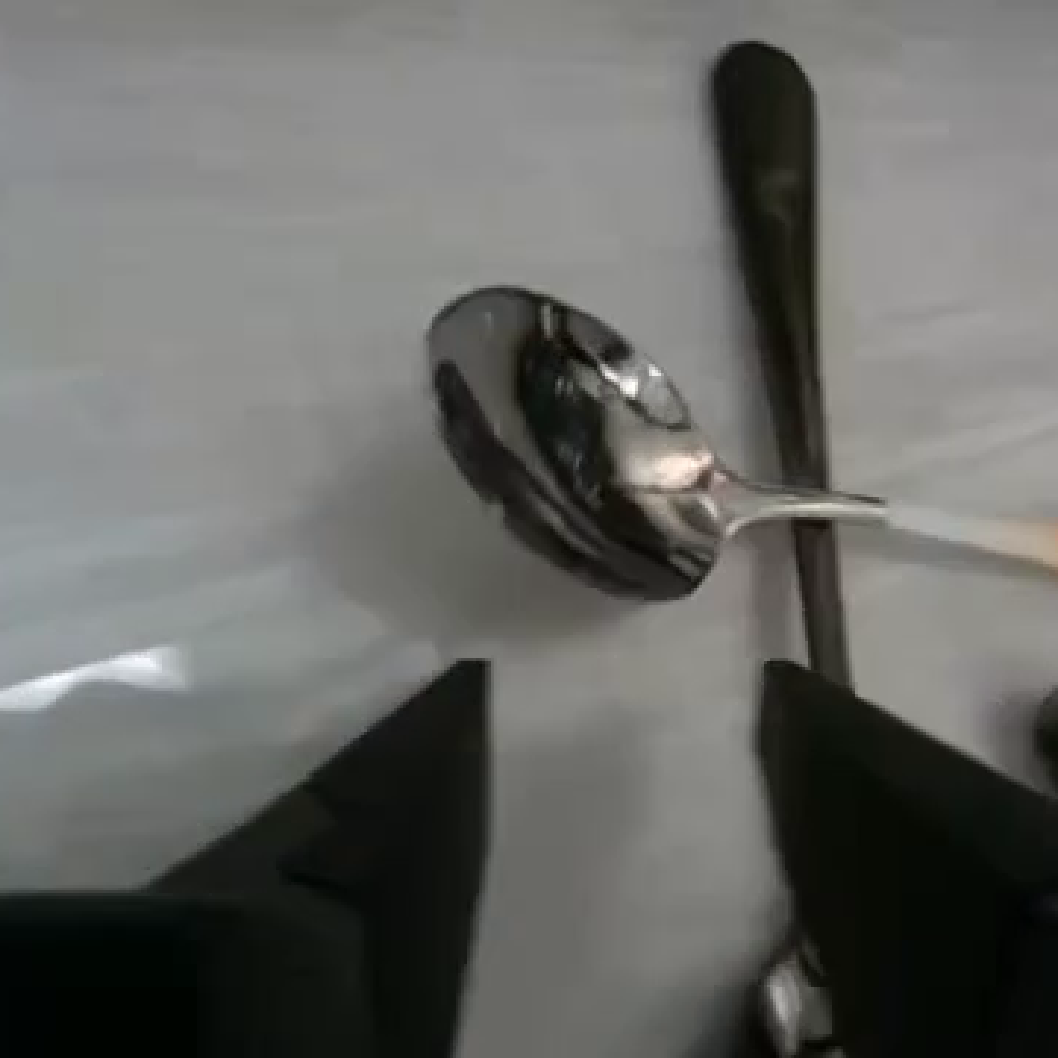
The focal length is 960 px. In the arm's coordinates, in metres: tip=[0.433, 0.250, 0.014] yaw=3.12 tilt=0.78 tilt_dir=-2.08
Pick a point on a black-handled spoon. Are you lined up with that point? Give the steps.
Black-handled spoon: pixel (780, 295)
Spot straight below the gripper: (587, 714)
Error right in the picture ~ 0.031 m
Error up in the picture ~ 0.065 m
Picture right, in the arm's axes = (cos(yaw), sin(yaw)) = (cos(3.12), sin(3.12)) = (-1.000, 0.022)
Picture up, in the arm's axes = (-sin(yaw), cos(yaw)) = (-0.022, -1.000)
Move = error right * picture right + error up * picture up = 0.031 * (-1.000, 0.022) + 0.065 * (-0.022, -1.000) = (-0.032, -0.064) m
New position = tip + move = (0.433, 0.250) + (-0.032, -0.064) = (0.401, 0.186) m
Distance to move = sqrt((-0.032)**2 + (-0.064)**2) = 0.072 m
Lined up (within 0.02 m)? 0.072 >= 0.02, so no
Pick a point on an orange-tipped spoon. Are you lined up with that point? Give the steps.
Orange-tipped spoon: pixel (612, 468)
Spot straight below the gripper: (587, 714)
Error right in the picture ~ -0.012 m (measured in the arm's xy plane; from this camera angle, the point appears right of the landing spot)
Error up in the picture ~ 0.020 m
Picture right, in the arm's axes = (cos(yaw), sin(yaw)) = (cos(3.12), sin(3.12)) = (-1.000, 0.022)
Picture up, in the arm's axes = (-sin(yaw), cos(yaw)) = (-0.022, -1.000)
Move = error right * picture right + error up * picture up = -0.012 * (-1.000, 0.022) + 0.020 * (-0.022, -1.000) = (0.012, -0.020) m
New position = tip + move = (0.433, 0.250) + (0.012, -0.020) = (0.445, 0.230) m
Distance to move = sqrt(0.012**2 + (-0.020)**2) = 0.023 m
Lined up (within 0.02 m)? 0.023 >= 0.02, so no
